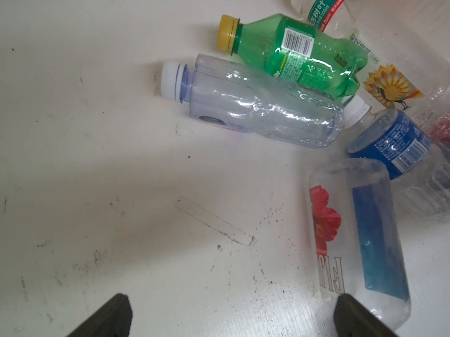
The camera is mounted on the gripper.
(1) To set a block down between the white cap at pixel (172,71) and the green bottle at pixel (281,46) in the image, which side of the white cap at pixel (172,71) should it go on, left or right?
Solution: Right
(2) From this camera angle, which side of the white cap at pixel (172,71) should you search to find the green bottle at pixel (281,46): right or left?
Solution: Right
